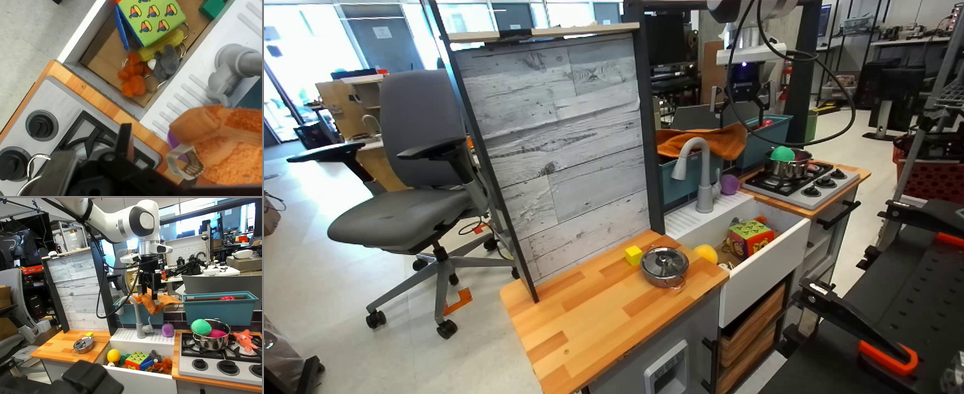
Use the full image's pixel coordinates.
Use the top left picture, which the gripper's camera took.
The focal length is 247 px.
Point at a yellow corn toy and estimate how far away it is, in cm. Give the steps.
Location: (162, 45)
Edges: (140, 57), (183, 33)
Apparent span = √((183 - 140)² + (57 - 33)²) = 49 px
True span ≈ 8.2 cm
Distance from the camera = focal length × true span / apparent span = 247 × 8.2 / 49 = 41.3 cm
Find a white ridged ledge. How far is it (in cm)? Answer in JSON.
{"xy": [202, 59], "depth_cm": 35.1}
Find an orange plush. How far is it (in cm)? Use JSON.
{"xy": [133, 77], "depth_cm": 41.1}
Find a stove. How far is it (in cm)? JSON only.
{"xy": [59, 98], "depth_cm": 35.2}
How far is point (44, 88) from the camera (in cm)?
35.2
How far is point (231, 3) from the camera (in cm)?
34.7
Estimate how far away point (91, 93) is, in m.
0.361
